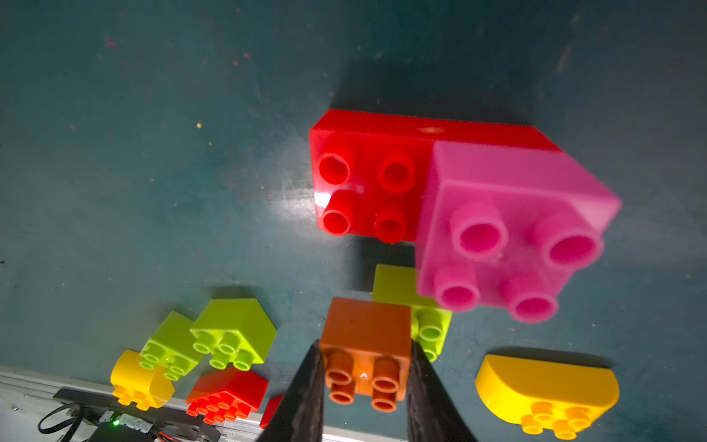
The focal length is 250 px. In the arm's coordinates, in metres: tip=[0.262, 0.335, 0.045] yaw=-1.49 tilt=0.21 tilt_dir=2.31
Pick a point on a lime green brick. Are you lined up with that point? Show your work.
Lime green brick: at (394, 284)
Going straight down, the gripper lands at: (357, 359)
Error right in the picture ~ 0.011 m
Error up in the picture ~ 0.017 m
Picture right, in the arm's axes = (cos(yaw), sin(yaw)) = (cos(-1.49), sin(-1.49)) = (0.081, -0.997)
Picture up, in the arm's axes = (-sin(yaw), cos(yaw)) = (0.997, 0.081)
Move = error right * picture right + error up * picture up = 0.011 * (0.081, -0.997) + 0.017 * (0.997, 0.081) = (0.018, -0.010) m
Goal = tip + move = (0.262, 0.335) + (0.018, -0.010) = (0.280, 0.325) m
Length of the move = sqrt(0.018**2 + (-0.010)**2) = 0.021 m
Lined up (within 0.02 m)? 0.021 >= 0.02, so no
